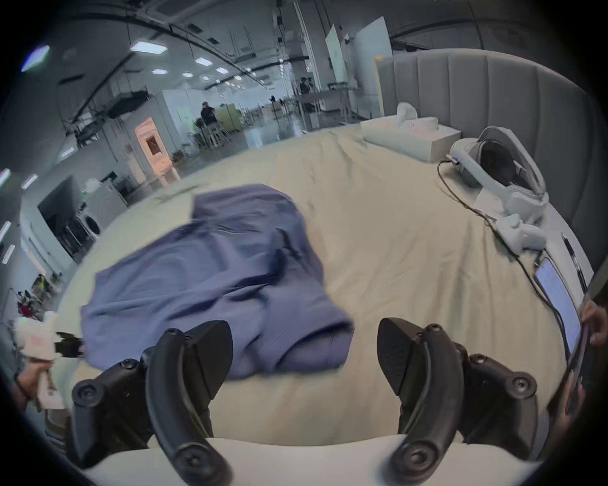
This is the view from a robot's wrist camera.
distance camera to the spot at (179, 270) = 11 in
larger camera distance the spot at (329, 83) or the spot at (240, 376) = the spot at (329, 83)
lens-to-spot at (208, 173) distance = 29 in
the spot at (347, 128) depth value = 29 in
